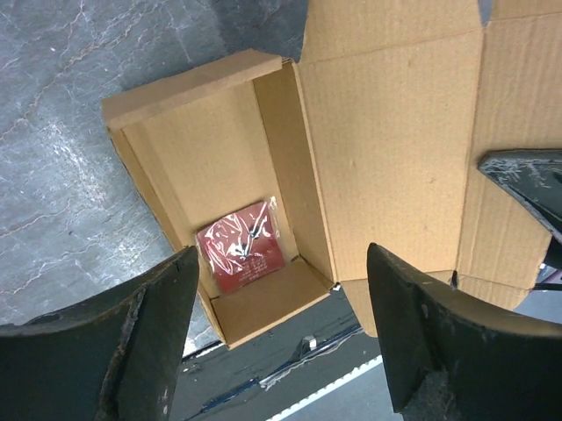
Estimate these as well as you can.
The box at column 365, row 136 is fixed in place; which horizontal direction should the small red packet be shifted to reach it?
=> Right
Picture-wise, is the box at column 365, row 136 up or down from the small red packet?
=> Up
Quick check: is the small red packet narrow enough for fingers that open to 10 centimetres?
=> Yes
